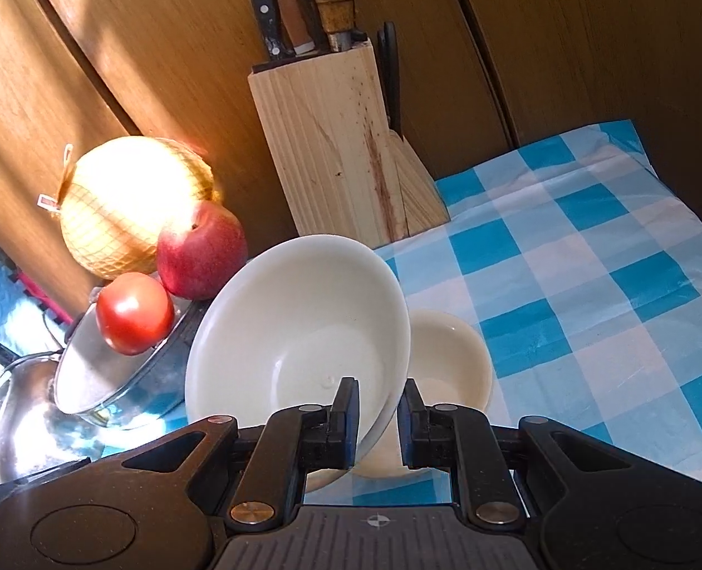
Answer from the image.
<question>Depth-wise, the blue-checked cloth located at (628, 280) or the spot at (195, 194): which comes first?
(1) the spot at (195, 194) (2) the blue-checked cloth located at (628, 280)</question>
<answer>2</answer>
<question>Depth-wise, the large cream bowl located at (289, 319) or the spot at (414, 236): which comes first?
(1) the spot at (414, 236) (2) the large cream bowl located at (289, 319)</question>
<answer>2</answer>
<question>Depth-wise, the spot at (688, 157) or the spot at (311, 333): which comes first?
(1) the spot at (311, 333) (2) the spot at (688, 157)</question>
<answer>1</answer>
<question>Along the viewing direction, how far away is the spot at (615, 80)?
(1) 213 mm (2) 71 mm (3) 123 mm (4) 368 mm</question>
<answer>4</answer>
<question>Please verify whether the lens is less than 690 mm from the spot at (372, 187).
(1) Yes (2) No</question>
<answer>1</answer>
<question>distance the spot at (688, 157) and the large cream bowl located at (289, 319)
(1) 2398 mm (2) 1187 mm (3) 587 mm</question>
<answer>3</answer>
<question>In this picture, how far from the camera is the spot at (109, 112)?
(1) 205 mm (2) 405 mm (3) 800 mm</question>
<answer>2</answer>
